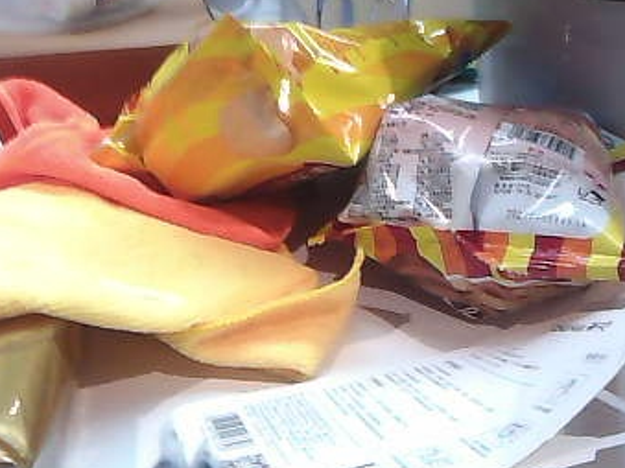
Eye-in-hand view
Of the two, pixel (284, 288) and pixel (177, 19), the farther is pixel (177, 19).
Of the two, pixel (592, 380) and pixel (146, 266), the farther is pixel (146, 266).
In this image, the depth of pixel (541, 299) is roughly 14 inches.
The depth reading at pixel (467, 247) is 14 inches.
